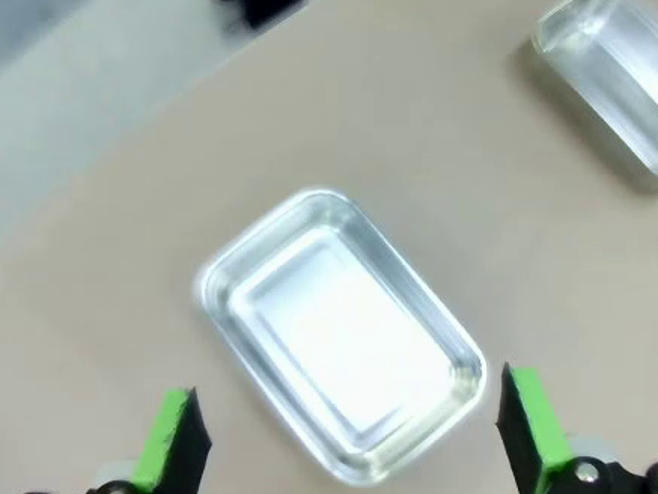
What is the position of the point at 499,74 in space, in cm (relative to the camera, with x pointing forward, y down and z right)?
(45.9, -15.5, 15.3)

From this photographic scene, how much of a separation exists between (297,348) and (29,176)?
137.5 centimetres

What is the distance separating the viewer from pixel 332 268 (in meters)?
0.42

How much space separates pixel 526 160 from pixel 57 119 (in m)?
1.47

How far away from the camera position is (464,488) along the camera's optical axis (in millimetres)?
380

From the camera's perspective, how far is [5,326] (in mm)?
410

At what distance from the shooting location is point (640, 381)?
395 millimetres

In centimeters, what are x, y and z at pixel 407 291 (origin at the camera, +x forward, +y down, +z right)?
(39.1, 3.2, 5.6)

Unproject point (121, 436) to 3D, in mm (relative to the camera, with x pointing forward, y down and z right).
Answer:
(389, 148, -162)

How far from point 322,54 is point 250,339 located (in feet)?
0.83

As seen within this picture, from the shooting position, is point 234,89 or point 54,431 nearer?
point 54,431

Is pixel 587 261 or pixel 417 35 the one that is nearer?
pixel 587 261

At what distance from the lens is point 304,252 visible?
423mm

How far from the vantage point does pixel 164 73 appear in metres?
1.50

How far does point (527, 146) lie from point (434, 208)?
10.3 centimetres

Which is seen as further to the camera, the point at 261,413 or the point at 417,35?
the point at 417,35

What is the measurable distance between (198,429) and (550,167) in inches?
15.54

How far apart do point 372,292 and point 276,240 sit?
0.274 ft

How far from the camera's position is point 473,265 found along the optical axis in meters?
0.42

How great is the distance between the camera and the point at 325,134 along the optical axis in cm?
44.6

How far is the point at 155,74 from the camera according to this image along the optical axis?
150.3cm
